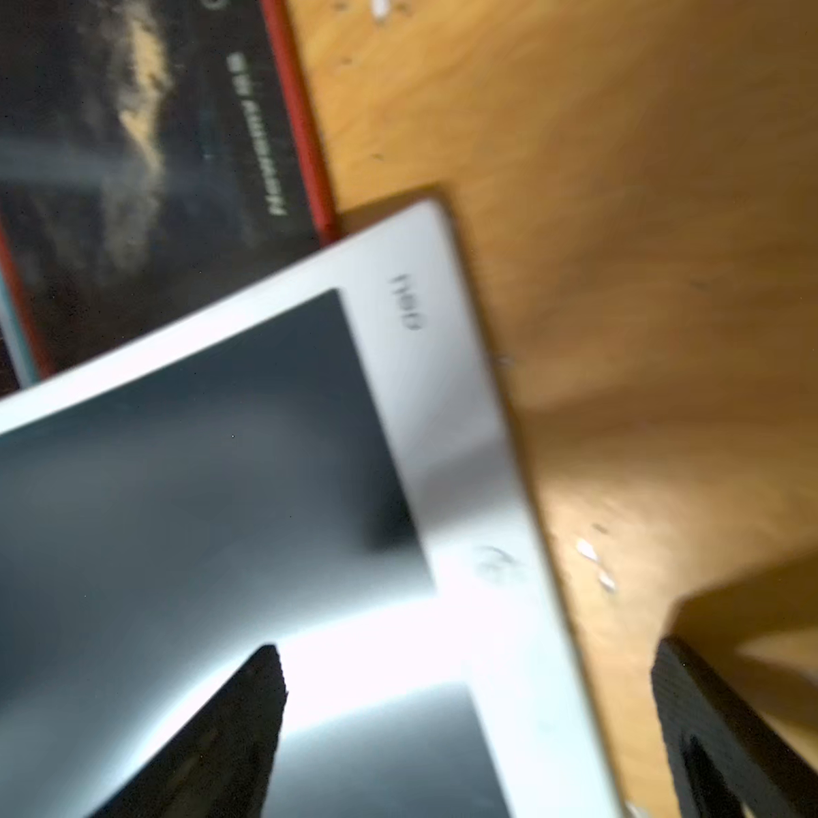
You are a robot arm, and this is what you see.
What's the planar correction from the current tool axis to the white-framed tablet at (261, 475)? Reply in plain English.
53 mm to the left and 16 mm up to line up with the white-framed tablet at (261, 475).
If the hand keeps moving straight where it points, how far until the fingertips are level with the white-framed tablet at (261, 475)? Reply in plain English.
Looks like 43 mm.
